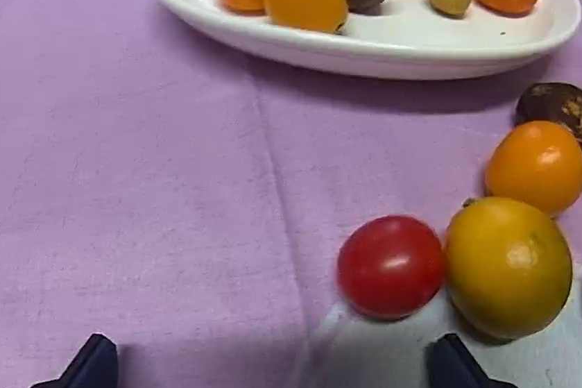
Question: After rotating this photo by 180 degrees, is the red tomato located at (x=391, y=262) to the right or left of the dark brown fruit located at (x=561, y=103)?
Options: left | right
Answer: right

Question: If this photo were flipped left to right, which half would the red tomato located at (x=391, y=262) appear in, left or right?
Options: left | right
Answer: left

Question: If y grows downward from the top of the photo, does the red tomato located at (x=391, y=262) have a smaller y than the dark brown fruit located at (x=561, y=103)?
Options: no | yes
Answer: no

